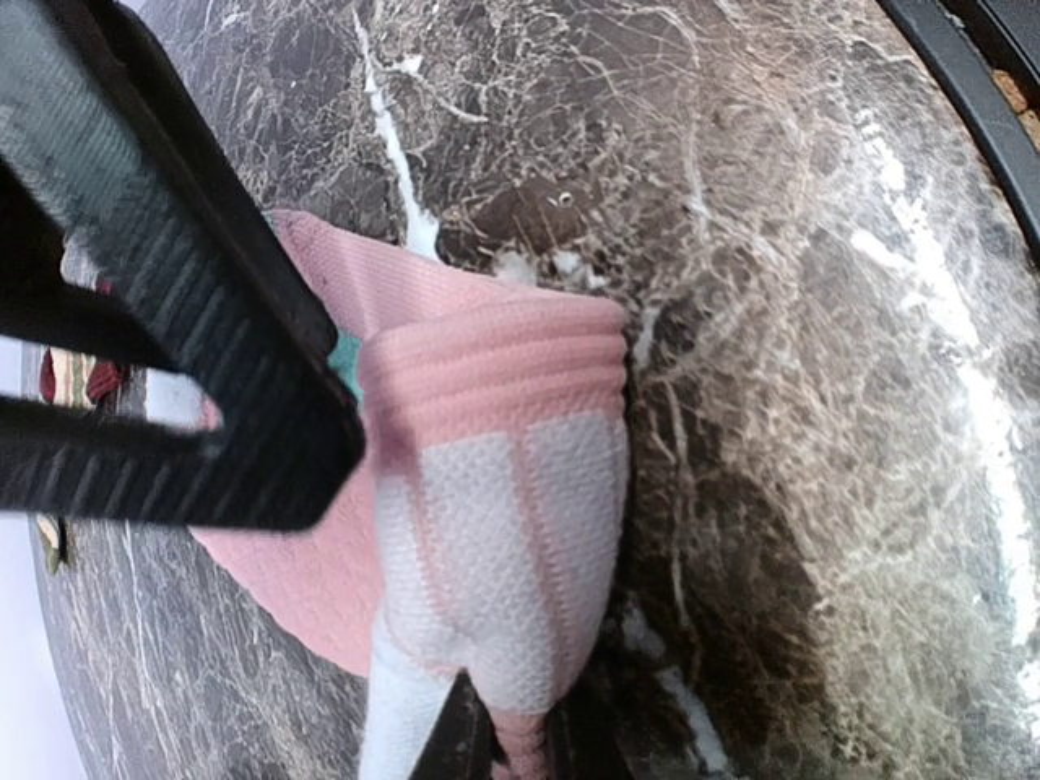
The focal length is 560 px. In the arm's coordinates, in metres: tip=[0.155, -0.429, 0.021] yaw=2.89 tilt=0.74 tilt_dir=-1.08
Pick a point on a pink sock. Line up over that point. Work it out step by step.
Pink sock: pixel (489, 483)
Spot straight below the gripper: (549, 667)
Offset right in the picture ≈ 0.010 m (measured parallel to the ground, though from here the point appears left of the landing spot)
Offset up in the picture ≈ 0.040 m
Picture right, in the arm's axes = (cos(yaw), sin(yaw)) = (cos(2.89), sin(2.89)) = (-0.969, 0.249)
Picture up, in the arm's axes = (-sin(yaw), cos(yaw)) = (-0.249, -0.969)
Move = offset right · picture right + offset up · picture up = 0.010 · (-0.969, 0.249) + 0.040 · (-0.249, -0.969) = (-0.020, -0.036) m
New position = tip + move = (0.155, -0.429) + (-0.020, -0.036) = (0.135, -0.465) m
Length of the move = √((-0.020)² + (-0.036)²) = 0.041 m
Lined up before moving (within 0.02 m)? 0.041 ≥ 0.02, so no
